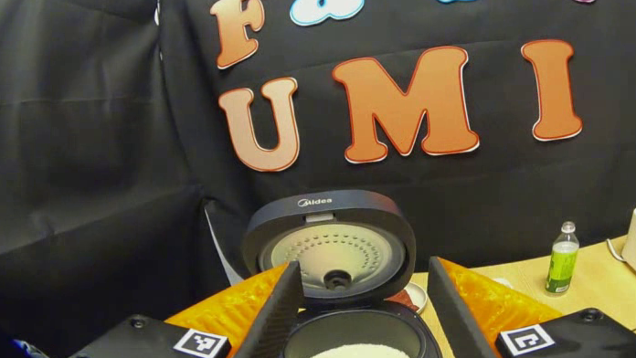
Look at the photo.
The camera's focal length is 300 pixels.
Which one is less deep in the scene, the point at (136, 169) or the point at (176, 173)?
The point at (136, 169).
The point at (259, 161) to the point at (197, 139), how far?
12.6 inches.
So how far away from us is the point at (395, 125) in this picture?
28.7 inches.
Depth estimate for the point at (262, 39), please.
32.7 inches.
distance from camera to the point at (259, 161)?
37.5 inches.
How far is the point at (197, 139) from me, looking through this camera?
42.1 inches.
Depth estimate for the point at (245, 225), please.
45.6 inches.
